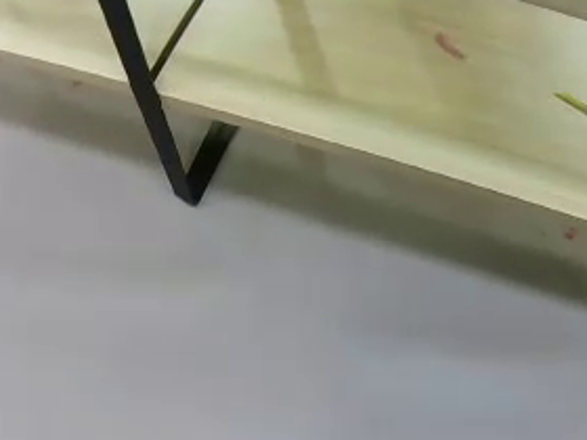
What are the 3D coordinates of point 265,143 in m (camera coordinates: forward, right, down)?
(0.691, -0.026, -0.070)

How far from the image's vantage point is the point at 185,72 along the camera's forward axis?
53.2 cm

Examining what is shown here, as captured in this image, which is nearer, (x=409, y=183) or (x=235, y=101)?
(x=235, y=101)

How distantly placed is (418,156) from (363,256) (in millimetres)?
166

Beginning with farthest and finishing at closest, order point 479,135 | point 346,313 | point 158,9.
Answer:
point 346,313, point 158,9, point 479,135

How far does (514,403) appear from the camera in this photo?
0.567 m

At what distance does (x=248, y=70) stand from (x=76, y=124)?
26.1 cm

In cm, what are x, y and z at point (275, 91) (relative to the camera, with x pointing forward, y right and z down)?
(51.8, -1.3, -8.9)

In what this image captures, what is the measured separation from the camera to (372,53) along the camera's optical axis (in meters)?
0.527

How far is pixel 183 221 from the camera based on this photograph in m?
0.661

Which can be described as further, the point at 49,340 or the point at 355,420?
the point at 49,340

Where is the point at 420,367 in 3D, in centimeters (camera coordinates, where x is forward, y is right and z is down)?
(58.7, 10.0, 11.7)

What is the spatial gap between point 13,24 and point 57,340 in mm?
264

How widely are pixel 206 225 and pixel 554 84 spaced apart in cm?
31.6

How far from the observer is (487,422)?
0.562 meters

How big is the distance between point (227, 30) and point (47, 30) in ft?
0.480

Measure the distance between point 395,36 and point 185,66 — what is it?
0.498 feet

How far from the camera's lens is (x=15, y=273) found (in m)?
0.650

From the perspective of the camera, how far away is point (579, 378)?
1.875 ft

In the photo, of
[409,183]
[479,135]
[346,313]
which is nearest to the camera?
[479,135]

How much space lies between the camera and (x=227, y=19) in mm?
554

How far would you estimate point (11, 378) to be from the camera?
23.90 inches

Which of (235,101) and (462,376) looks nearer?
(235,101)
